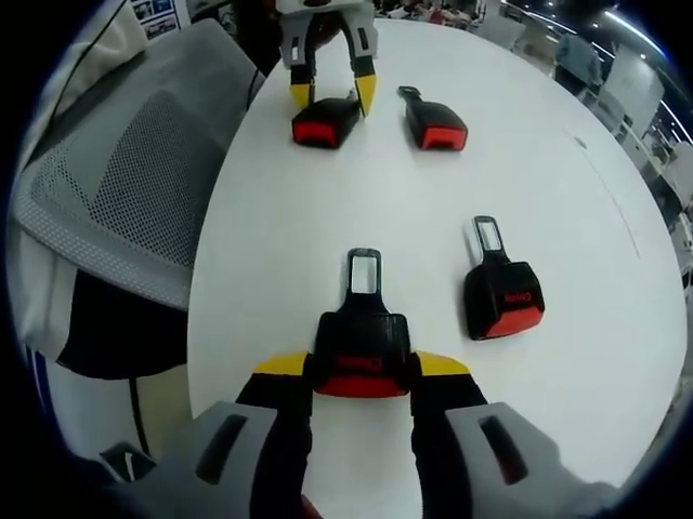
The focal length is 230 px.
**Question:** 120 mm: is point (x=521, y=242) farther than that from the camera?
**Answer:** Yes

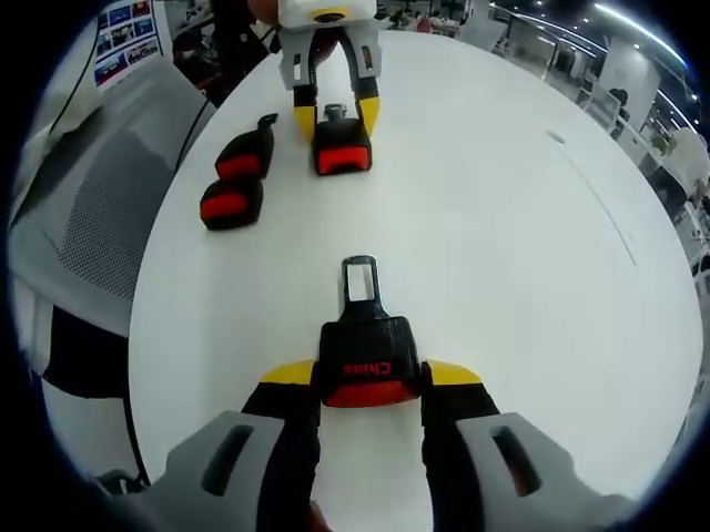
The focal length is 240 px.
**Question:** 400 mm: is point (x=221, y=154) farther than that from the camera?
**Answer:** No

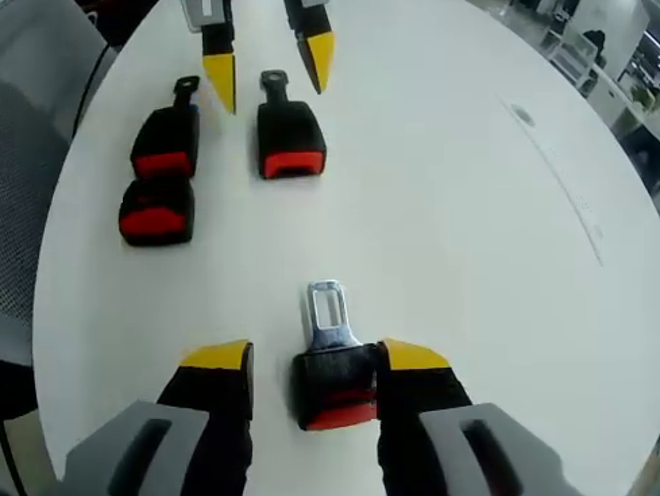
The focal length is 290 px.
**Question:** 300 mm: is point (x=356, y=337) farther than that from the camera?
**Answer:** No

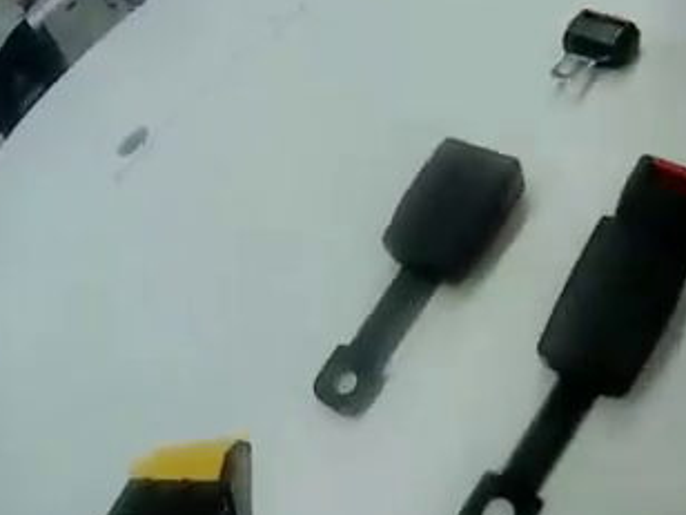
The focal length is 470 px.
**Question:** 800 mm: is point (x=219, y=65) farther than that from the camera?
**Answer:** No

